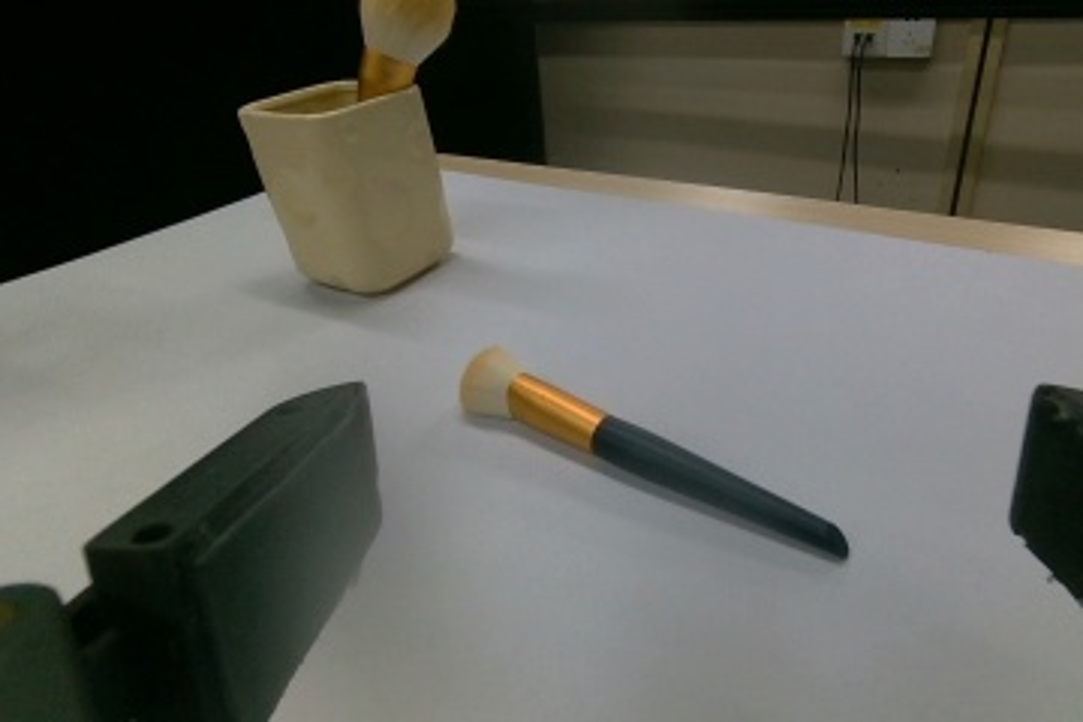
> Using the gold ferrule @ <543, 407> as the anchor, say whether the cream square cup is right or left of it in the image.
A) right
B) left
B) left
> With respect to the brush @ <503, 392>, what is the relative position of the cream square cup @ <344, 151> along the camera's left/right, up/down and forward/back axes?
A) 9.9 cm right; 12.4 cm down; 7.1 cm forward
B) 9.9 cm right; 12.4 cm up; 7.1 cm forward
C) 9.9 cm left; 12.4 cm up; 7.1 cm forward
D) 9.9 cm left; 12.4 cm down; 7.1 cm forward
C) 9.9 cm left; 12.4 cm up; 7.1 cm forward
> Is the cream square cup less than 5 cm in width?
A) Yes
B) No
B) No
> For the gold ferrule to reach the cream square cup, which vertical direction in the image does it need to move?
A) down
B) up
B) up
